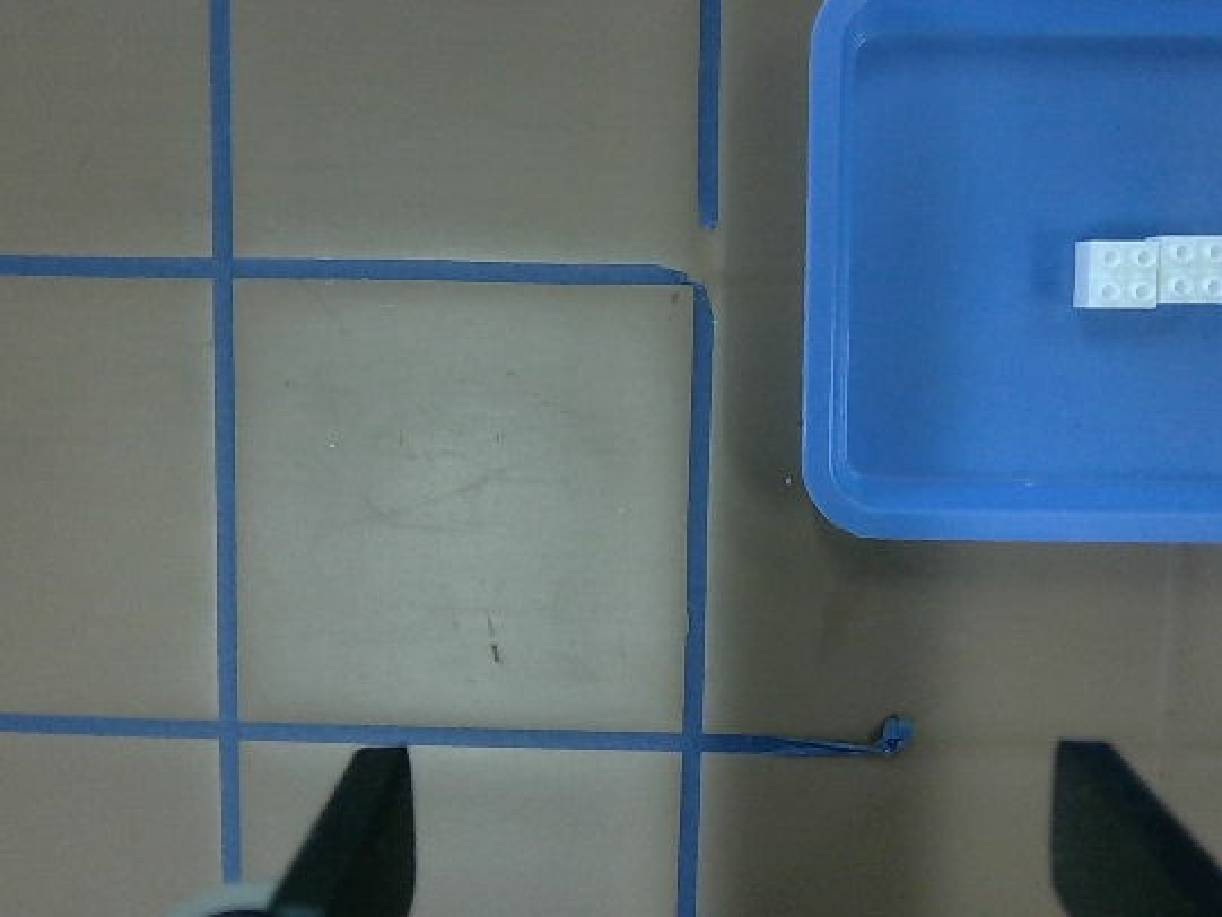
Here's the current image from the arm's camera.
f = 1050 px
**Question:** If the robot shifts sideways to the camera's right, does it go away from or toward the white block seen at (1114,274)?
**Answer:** toward

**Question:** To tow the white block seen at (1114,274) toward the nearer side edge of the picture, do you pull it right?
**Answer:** yes

